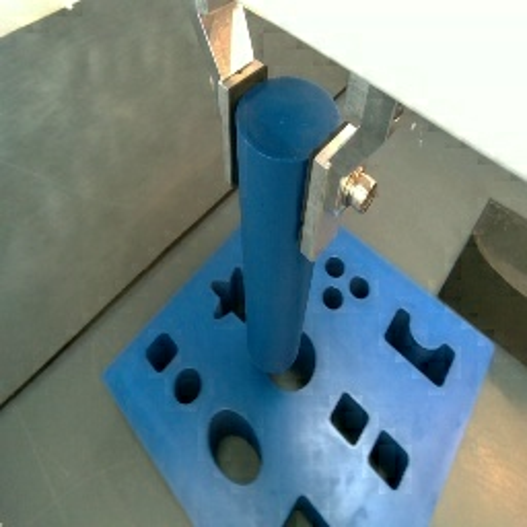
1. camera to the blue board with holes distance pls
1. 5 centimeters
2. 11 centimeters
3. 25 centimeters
3
